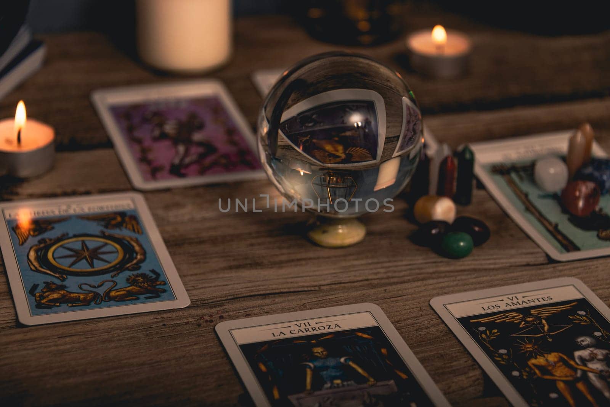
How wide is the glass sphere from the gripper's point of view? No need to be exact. 3in
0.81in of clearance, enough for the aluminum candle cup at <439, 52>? no
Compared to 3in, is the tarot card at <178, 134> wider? no
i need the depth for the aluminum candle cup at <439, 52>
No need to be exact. 27in
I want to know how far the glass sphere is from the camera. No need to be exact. 19in
